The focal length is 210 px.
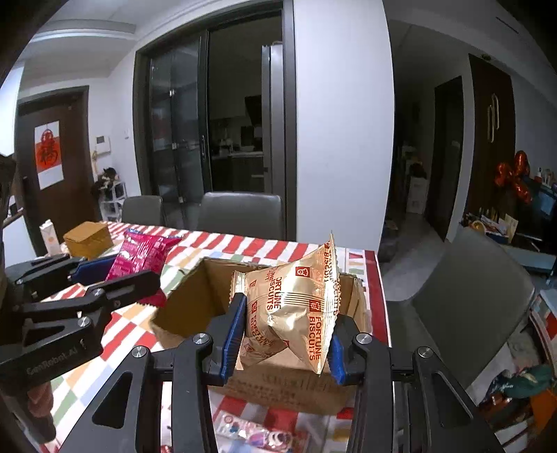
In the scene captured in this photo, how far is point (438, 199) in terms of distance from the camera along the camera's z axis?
2.455m

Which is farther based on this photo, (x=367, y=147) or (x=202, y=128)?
(x=202, y=128)

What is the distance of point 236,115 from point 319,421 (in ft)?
12.932

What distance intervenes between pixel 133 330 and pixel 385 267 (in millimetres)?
1891

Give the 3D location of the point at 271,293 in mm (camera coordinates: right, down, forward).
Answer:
(-5, 27, 106)

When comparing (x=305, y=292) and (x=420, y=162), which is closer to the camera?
(x=305, y=292)

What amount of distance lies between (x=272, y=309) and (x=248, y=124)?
386.1cm

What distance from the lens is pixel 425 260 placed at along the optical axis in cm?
182.7

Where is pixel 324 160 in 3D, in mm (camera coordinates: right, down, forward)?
(262, -486, 1240)

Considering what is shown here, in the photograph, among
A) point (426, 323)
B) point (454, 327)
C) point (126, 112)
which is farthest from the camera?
point (126, 112)

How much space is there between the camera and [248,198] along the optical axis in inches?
32.12

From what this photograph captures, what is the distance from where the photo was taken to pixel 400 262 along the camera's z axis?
182.1 cm

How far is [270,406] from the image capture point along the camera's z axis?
22.9 centimetres

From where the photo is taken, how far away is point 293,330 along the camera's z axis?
0.088 metres

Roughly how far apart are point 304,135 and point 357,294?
1184mm

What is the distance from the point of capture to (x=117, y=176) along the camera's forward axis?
174.7 centimetres

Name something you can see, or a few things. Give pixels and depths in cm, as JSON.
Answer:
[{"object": "gold pack", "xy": [296, 307], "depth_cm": 9.3}, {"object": "box", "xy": [195, 300], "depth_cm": 29.4}]

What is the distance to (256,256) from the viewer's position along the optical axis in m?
0.609
